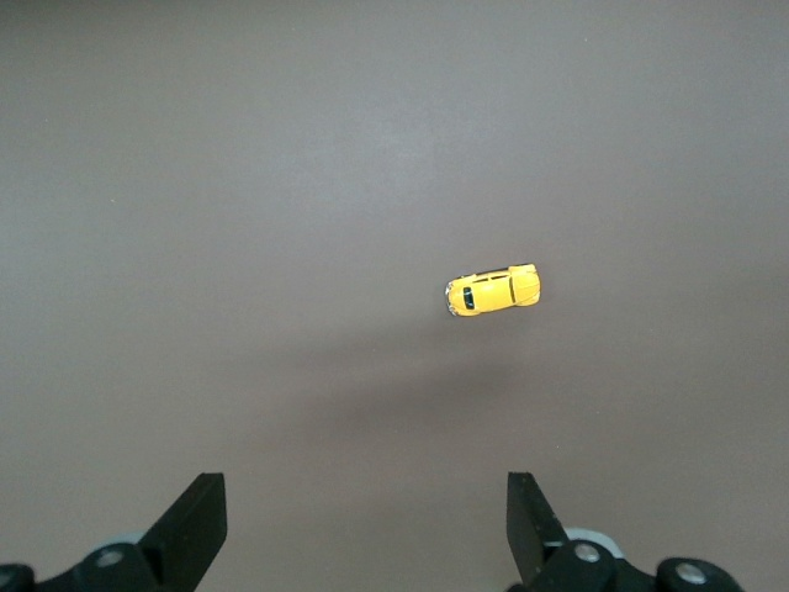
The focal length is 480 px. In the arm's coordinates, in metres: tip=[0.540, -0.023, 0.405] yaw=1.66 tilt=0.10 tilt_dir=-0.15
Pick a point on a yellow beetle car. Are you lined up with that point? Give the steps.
Yellow beetle car: pixel (475, 295)
Spot straight below the gripper: (398, 289)
Offset right in the image ≈ 0.087 m
Offset up in the image ≈ -0.004 m
Image right, in the arm's axes = (cos(yaw), sin(yaw)) = (cos(1.66), sin(1.66)) = (-0.089, 0.996)
Image up, in the arm's axes = (-sin(yaw), cos(yaw)) = (-0.996, -0.089)
Move = offset right × image right + offset up × image up = 0.087 × (-0.089, 0.996) + (-0.004) × (-0.996, -0.089) = (-0.004, 0.087) m
Target = tip + move = (0.540, -0.023) + (-0.004, 0.087) = (0.536, 0.064) m
Distance to move = √((-0.004)² + 0.087²) = 0.087 m
Lined up (within 0.02 m)? 0.087 ≥ 0.02, so no
